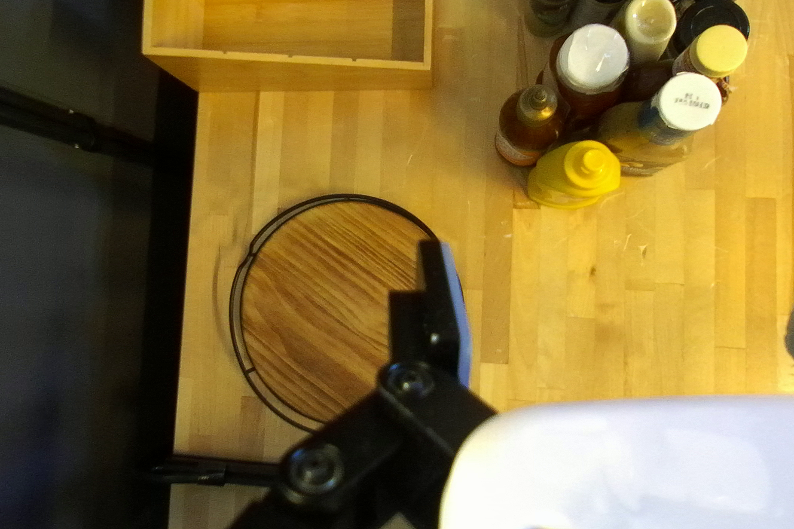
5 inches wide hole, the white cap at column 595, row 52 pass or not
yes
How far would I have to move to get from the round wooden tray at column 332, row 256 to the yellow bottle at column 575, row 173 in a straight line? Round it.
10 inches
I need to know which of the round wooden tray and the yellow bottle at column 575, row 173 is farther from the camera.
the round wooden tray
